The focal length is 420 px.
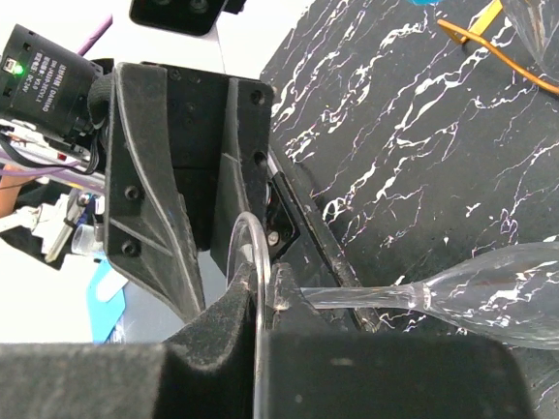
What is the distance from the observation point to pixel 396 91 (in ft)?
1.58

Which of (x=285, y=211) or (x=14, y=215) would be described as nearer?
(x=285, y=211)

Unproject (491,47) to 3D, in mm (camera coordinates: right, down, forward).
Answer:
(201, -153, 394)

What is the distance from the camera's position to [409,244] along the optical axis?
0.40 m

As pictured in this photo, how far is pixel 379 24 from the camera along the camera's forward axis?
54.6 centimetres

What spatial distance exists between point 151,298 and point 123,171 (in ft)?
2.18

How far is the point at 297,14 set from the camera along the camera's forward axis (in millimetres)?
728

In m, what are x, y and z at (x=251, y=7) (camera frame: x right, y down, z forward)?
(-0.047, -0.344, 0.721)

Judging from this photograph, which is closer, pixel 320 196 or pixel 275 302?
pixel 275 302

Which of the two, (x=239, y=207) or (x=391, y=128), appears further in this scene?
(x=391, y=128)

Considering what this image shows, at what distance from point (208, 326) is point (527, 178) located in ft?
1.09

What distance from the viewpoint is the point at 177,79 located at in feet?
0.68

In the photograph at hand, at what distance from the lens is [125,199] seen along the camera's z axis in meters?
0.21

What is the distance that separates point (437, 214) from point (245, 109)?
0.24 meters

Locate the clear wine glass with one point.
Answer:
[544, 294]

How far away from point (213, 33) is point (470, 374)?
22.7cm

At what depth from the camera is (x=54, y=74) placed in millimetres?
245

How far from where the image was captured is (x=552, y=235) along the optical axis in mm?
305
